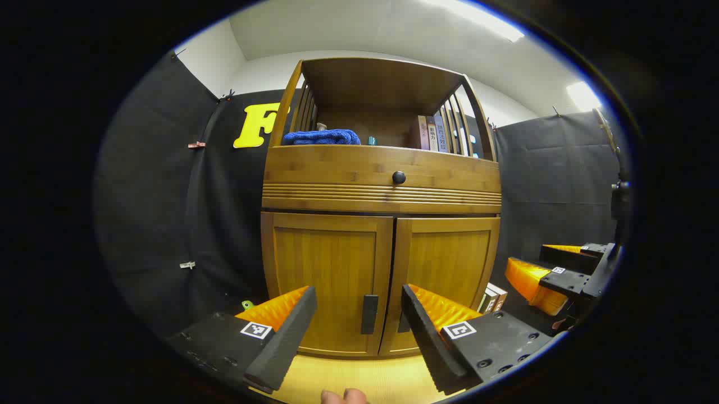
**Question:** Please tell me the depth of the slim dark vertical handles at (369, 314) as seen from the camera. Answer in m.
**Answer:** 0.319 m.

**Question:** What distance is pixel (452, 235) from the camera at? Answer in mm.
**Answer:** 359 mm from the camera.

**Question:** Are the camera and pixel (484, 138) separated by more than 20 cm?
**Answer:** yes

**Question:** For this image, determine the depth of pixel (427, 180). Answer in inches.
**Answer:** That's 14.1 in.

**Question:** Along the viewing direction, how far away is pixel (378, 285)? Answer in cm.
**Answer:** About 35.4 cm from the camera.

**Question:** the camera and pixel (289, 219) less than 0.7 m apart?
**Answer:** yes

